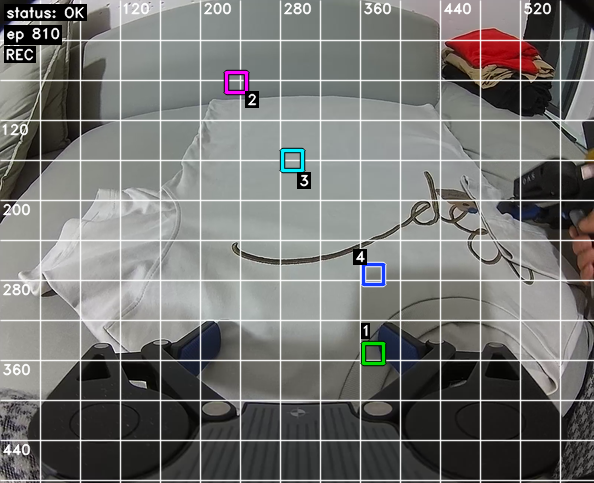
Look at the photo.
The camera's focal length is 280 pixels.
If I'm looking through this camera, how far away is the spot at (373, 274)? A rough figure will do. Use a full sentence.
In camera coordinates, the spot at (373, 274) has a depth of 188 mm.
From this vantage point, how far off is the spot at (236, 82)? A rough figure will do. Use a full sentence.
The camera is separated from the spot at (236, 82) by 446 mm.
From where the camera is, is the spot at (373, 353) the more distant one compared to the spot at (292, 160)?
no
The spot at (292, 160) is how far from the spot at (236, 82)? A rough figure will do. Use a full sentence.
Measured point to point, the spot at (236, 82) and the spot at (292, 160) are 301 mm apart.
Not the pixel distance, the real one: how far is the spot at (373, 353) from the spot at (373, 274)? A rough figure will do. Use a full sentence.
A straight line from the spot at (373, 353) to the spot at (373, 274) would be 58 mm long.
